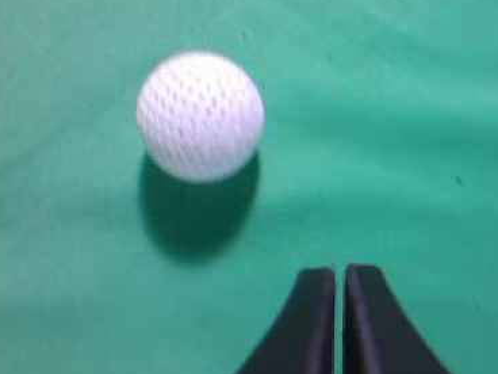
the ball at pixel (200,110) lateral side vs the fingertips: Left.
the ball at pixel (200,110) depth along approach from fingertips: 84 millimetres.
